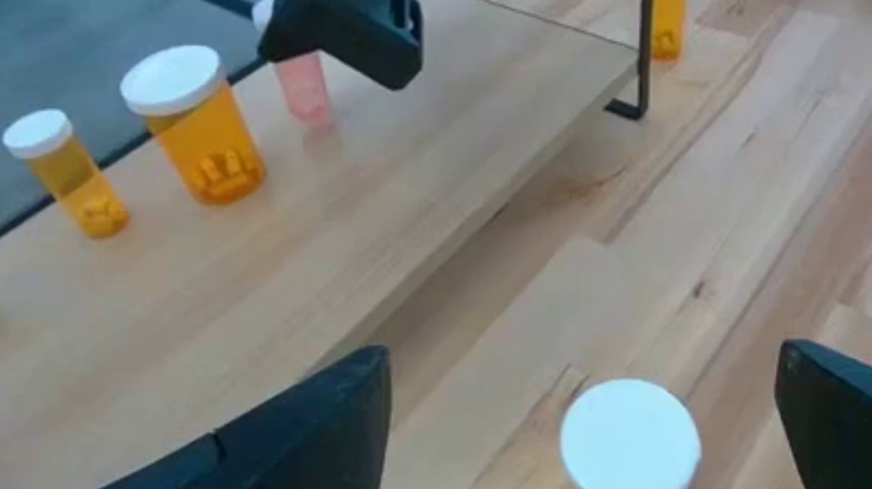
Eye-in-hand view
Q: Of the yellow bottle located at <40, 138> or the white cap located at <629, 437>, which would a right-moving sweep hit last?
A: The white cap.
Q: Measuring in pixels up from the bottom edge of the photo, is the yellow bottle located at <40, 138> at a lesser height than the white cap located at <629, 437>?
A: No.
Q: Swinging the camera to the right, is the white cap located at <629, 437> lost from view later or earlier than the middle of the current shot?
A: Later.
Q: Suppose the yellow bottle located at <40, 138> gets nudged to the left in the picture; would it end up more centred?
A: No.
